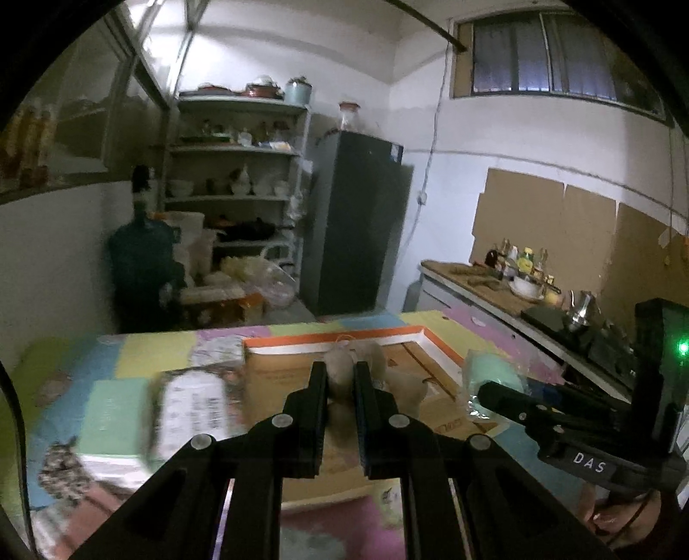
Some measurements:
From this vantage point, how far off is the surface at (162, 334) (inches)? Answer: 13.8
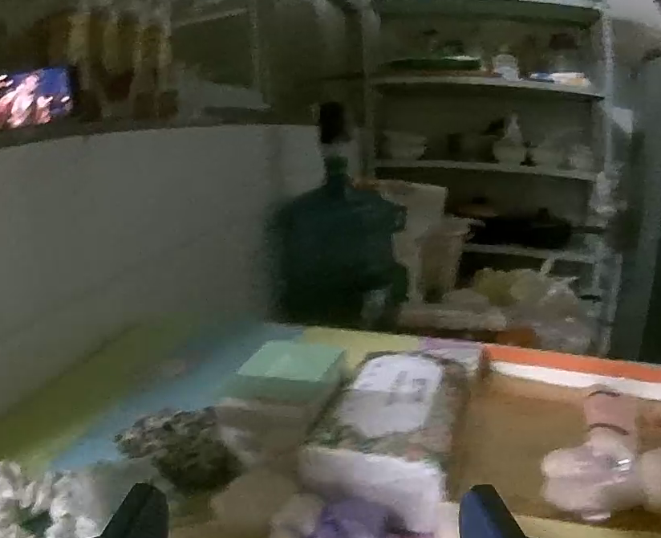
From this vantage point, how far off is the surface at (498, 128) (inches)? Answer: 81.4
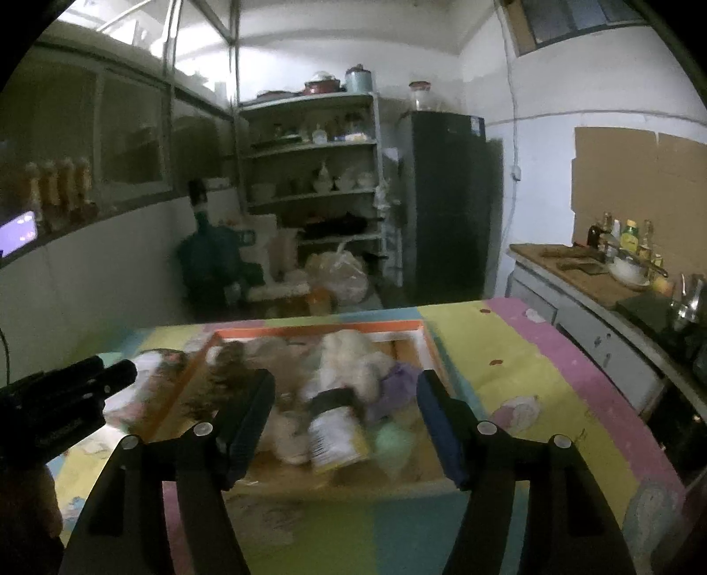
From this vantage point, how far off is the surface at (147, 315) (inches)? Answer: 28.2
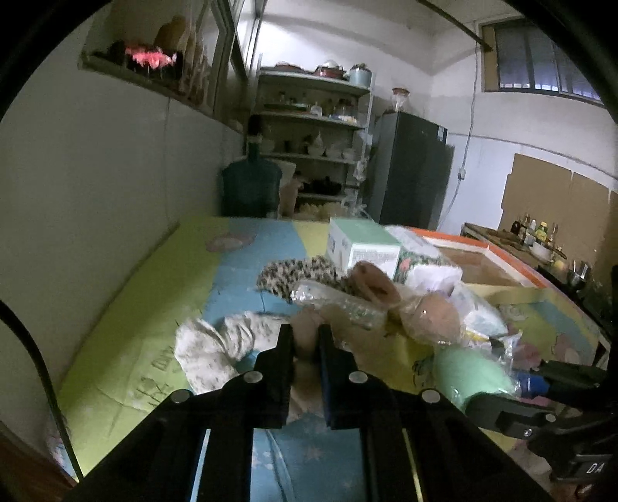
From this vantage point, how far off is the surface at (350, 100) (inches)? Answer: 72.5
